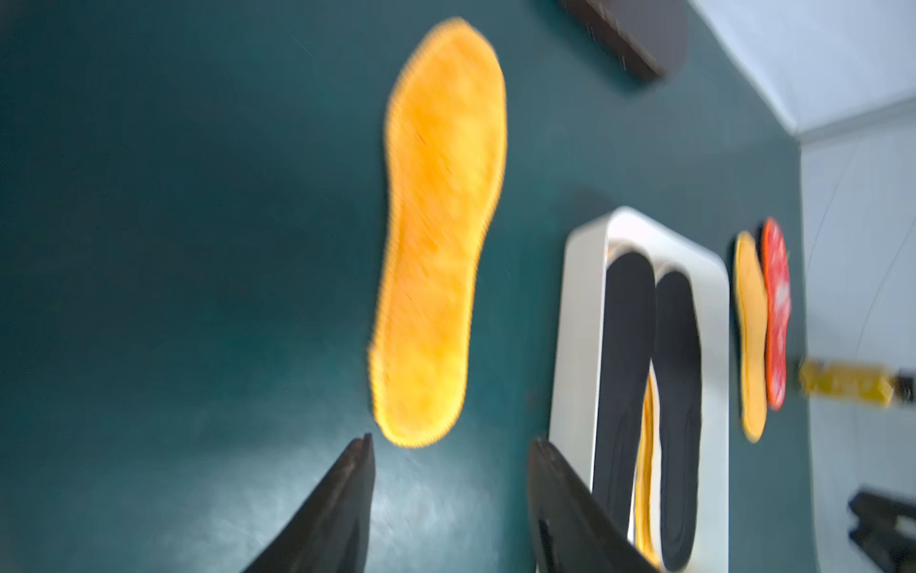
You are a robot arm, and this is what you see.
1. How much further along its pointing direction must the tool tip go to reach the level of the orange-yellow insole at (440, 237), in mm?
110
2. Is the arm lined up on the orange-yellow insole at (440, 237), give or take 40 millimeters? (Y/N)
Y
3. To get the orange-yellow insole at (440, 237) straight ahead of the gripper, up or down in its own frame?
up
